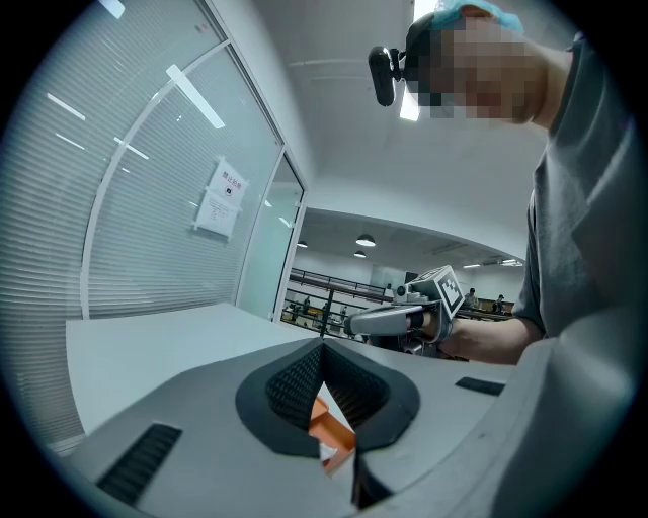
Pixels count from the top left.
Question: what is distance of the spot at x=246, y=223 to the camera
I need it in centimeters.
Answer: The depth is 119.3 cm.

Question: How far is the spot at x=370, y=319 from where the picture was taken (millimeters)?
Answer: 181 mm.

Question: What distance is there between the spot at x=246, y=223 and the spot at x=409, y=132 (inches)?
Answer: About 112.6 in apart.

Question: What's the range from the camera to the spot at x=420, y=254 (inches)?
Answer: 164.7 in from the camera.

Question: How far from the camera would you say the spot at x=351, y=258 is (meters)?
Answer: Close to 4.409 m.

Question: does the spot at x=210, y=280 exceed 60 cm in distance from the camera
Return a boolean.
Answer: true

